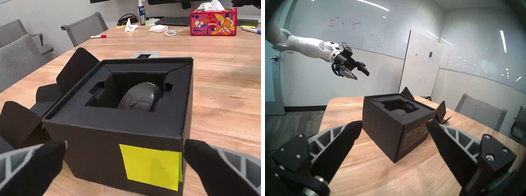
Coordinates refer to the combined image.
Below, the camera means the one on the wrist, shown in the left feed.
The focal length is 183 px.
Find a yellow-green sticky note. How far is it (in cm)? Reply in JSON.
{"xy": [149, 166], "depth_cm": 24.0}
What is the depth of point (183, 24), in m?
1.14
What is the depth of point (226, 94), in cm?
49.2
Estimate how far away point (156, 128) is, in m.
0.23
